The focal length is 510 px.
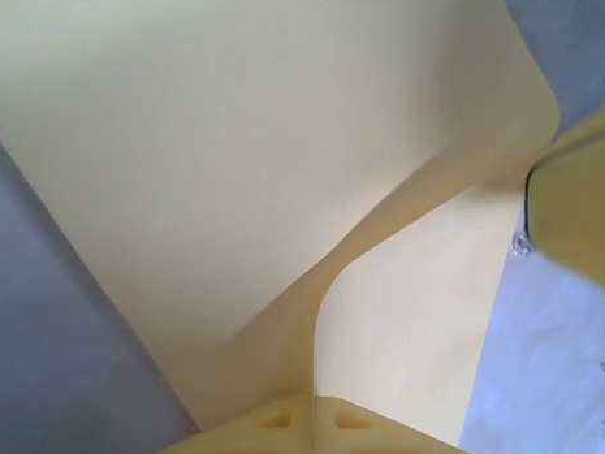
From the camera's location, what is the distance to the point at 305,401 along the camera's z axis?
8.7 centimetres

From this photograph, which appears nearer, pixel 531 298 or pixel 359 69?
pixel 359 69

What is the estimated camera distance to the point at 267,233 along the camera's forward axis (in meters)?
0.087

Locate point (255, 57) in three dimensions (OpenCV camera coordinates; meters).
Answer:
(-0.007, -0.027, 0.082)

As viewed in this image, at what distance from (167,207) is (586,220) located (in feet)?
0.207

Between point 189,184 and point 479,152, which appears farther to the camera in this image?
point 479,152

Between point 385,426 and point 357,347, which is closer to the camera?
point 385,426

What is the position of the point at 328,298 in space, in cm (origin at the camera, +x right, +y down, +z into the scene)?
(0.5, 1.3, 9.4)

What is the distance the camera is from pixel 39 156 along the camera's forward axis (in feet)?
0.227

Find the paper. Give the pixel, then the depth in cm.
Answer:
[228, 115], 8.1 cm

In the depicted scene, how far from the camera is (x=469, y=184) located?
10.8 cm

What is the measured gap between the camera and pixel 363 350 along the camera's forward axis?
9.9 centimetres

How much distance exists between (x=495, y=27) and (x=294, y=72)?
1.93 inches

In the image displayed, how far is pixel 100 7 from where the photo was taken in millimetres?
71

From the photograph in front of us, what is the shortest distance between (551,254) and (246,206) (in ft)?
0.165

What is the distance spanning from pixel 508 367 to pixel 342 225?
0.061 metres

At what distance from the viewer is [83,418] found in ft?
0.249

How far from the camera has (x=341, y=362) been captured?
9.7 centimetres
